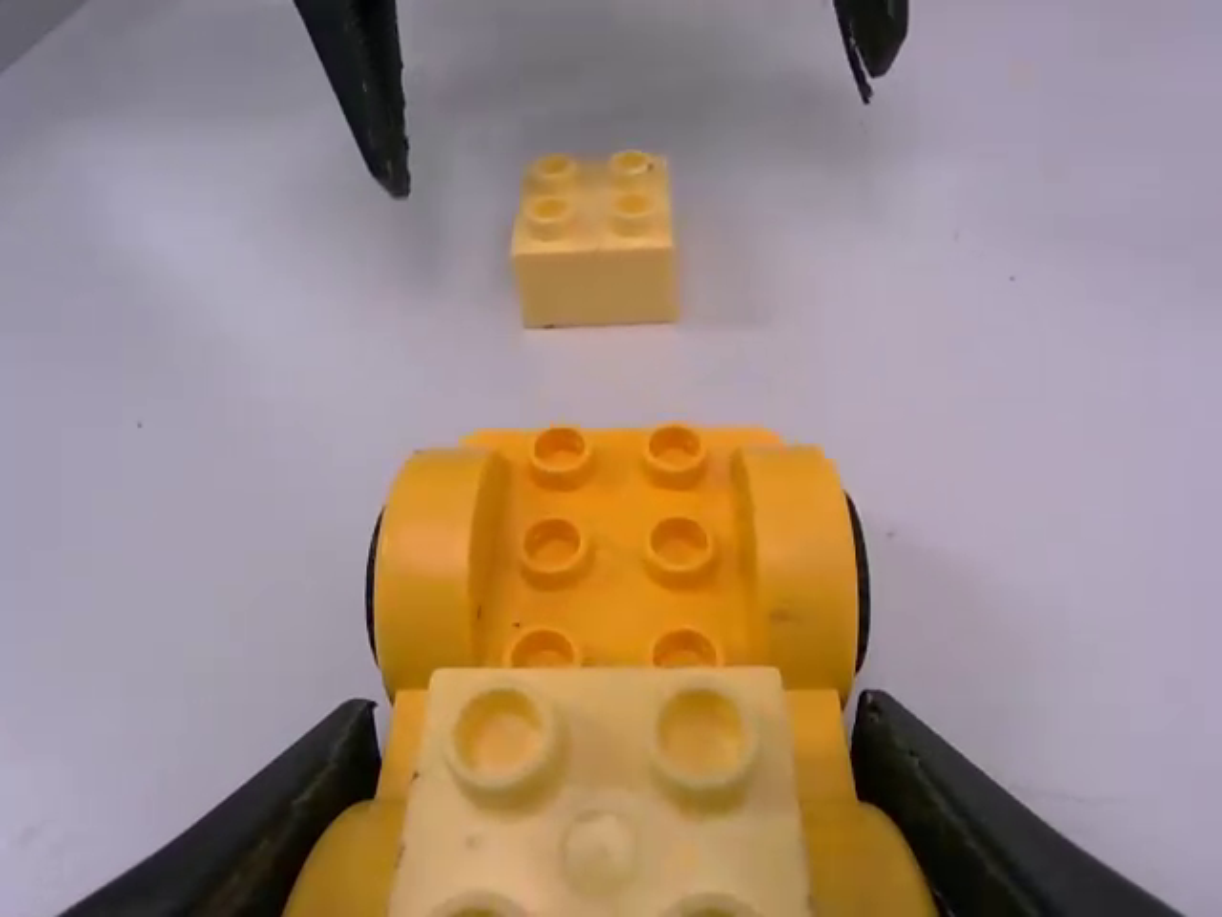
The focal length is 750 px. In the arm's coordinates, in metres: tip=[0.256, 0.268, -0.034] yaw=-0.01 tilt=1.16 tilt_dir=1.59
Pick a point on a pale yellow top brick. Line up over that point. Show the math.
Pale yellow top brick: at (600, 831)
Going straight down, the gripper lands at: (618, 742)
Error right in the image ≈ 0.000 m
Error up in the image ≈ -0.018 m
Image right, in the arm's axes = (cos(yaw), sin(yaw)) = (cos(-0.01), sin(-0.01)) = (1.000, -0.010)
Image up, in the arm's axes = (-sin(yaw), cos(yaw)) = (0.010, 1.000)
Move = error right · image right + error up · image up = 0.000 · (1.000, -0.010) + (-0.018) · (0.010, 1.000) = (0.000, -0.018) m
Target = tip + move = (0.256, 0.268) + (0.000, -0.018) = (0.256, 0.250) m
Length of the move = √(0.000² + (-0.018)²) = 0.018 m
Lined up already (within 0.02 m)? 0.018 < 0.02, so yes
